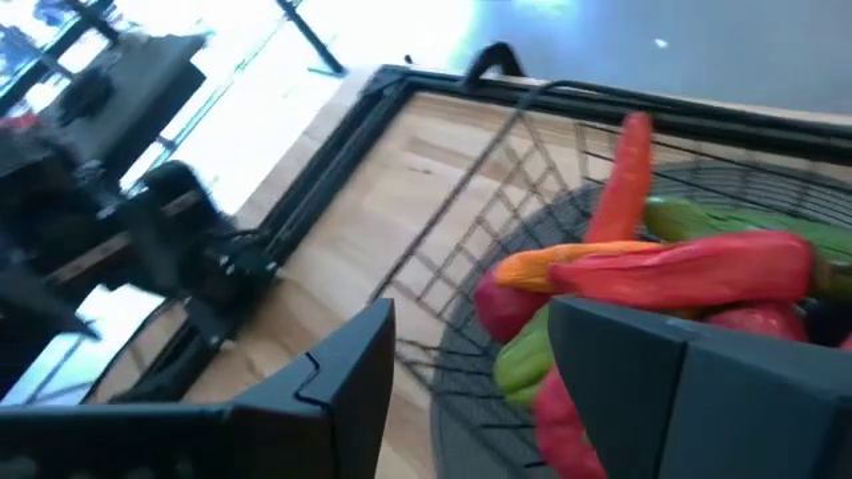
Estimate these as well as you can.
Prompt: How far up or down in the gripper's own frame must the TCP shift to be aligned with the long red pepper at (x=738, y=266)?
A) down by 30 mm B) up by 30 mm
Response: A

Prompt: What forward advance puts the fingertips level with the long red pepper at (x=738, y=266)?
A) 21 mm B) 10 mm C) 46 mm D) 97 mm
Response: D

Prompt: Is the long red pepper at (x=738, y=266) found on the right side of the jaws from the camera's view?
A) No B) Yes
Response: B

